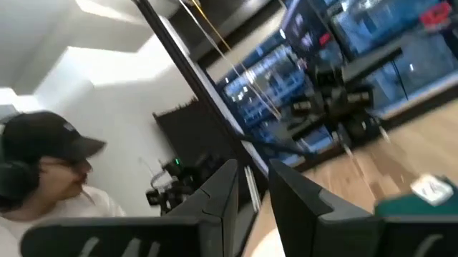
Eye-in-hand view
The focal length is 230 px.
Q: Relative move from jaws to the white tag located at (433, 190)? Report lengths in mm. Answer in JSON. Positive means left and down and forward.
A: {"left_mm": -304, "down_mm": 163, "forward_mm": 214}
